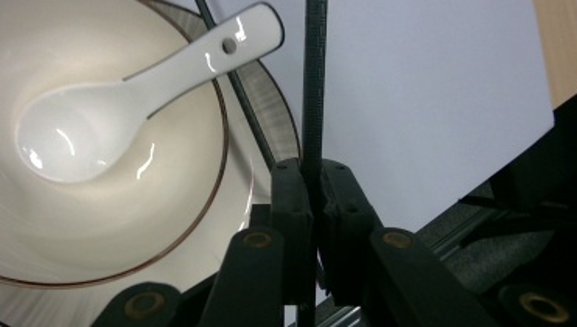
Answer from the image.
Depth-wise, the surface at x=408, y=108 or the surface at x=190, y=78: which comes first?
The surface at x=190, y=78
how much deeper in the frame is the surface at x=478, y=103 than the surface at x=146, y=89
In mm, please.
139 millimeters
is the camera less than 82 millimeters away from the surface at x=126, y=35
Nope
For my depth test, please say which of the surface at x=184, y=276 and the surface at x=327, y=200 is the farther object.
The surface at x=184, y=276
